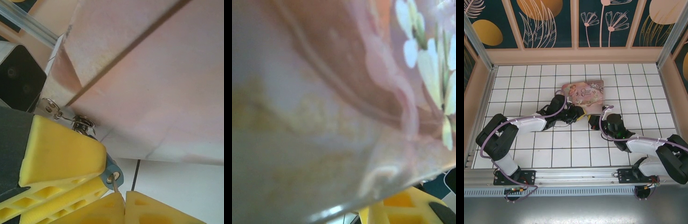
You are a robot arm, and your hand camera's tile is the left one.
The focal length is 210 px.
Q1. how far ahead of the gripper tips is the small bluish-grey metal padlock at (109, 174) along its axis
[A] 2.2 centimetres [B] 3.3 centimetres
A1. A

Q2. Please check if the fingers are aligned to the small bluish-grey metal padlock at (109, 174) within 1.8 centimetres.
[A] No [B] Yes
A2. B

